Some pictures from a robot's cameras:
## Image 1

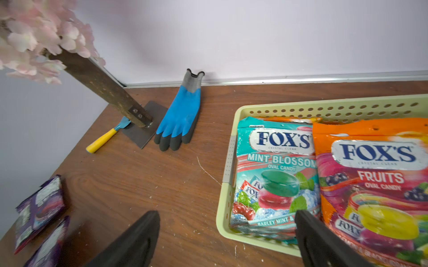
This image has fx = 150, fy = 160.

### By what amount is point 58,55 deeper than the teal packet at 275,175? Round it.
8 centimetres

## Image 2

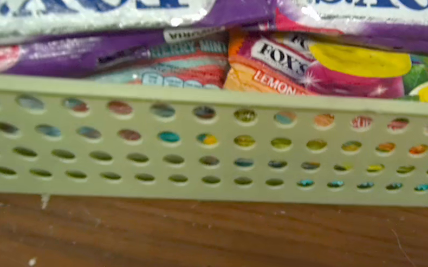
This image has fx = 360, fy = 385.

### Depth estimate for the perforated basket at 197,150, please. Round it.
16 centimetres

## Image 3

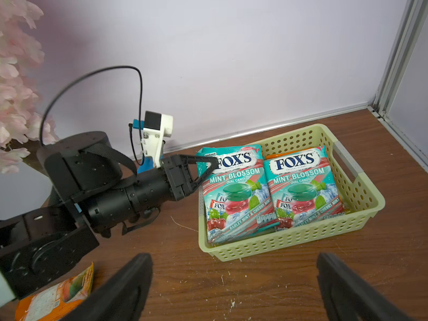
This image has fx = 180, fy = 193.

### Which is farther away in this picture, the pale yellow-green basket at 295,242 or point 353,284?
The pale yellow-green basket at 295,242

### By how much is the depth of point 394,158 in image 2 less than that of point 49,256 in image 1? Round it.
19 centimetres

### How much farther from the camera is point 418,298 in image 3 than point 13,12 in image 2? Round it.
9 centimetres

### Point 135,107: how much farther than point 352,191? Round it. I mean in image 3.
25 centimetres

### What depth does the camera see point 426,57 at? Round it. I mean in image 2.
16 centimetres

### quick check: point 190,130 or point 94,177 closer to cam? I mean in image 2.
Point 190,130

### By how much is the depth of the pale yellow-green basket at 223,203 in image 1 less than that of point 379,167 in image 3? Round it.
15 centimetres

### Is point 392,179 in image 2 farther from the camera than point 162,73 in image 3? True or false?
False

